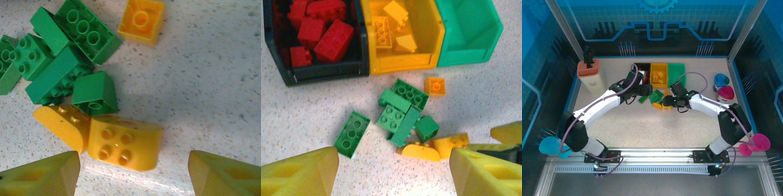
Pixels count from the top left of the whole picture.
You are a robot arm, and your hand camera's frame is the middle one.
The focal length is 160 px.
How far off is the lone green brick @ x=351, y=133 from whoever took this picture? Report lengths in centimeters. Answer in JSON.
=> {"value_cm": 23.9}
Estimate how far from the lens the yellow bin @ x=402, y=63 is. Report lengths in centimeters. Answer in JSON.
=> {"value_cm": 26.0}
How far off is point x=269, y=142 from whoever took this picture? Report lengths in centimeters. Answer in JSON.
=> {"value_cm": 22.6}
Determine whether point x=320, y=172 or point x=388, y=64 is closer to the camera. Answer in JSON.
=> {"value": "point x=320, y=172"}
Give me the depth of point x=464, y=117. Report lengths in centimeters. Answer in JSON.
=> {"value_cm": 30.8}
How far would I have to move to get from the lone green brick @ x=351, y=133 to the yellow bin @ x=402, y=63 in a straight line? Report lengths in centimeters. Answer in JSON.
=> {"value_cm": 13.6}
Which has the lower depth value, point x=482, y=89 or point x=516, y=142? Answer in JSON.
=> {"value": "point x=516, y=142"}
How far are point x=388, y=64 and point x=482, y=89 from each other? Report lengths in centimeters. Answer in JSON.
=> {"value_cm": 21.7}
